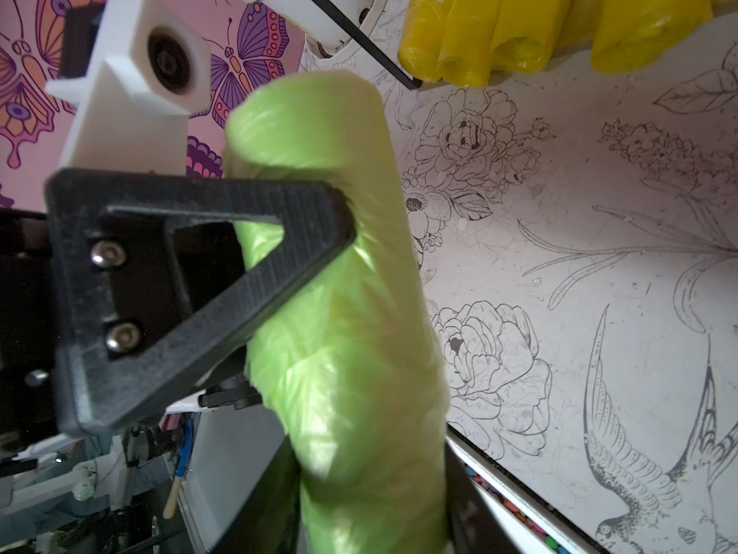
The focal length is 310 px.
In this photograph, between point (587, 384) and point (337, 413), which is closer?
point (337, 413)

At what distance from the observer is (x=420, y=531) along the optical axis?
68mm

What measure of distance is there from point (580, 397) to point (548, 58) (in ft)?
0.838

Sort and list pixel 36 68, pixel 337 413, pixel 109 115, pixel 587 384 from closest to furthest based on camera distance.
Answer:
pixel 337 413, pixel 109 115, pixel 587 384, pixel 36 68

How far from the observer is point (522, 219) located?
0.284m

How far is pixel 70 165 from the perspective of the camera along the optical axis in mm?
104

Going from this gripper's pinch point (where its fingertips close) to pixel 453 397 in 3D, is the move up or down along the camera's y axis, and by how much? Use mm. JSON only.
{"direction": "down", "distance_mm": 64}

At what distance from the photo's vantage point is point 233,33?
1.697 feet

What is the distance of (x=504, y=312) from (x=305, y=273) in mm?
259

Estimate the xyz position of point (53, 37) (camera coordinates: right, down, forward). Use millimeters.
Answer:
(-407, -287, 387)

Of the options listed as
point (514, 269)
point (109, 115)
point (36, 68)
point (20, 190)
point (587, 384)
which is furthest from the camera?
point (20, 190)

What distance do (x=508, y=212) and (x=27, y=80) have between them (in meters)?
0.602

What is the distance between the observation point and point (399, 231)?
8.2cm

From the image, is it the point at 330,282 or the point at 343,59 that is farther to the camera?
the point at 343,59

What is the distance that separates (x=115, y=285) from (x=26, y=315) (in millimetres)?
23

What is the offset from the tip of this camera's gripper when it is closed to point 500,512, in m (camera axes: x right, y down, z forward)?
(0.117, 0.145, 0.185)

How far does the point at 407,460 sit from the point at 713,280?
257mm

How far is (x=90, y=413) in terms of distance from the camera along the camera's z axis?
79mm

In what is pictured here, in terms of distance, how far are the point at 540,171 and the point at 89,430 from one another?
1.060 feet

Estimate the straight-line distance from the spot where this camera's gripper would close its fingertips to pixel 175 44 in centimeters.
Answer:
16.0

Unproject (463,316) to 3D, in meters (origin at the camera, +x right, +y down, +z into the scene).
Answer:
(0.094, 0.037, 0.315)

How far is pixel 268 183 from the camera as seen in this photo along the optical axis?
0.249 feet

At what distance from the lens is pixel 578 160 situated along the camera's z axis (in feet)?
0.847

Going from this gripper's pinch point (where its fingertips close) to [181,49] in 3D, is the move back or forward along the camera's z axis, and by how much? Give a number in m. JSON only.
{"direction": "forward", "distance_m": 0.030}

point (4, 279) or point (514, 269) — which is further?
point (514, 269)

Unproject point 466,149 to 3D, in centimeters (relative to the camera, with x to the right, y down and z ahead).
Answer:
(10.1, -12.3, 32.3)

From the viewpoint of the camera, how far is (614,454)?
234mm
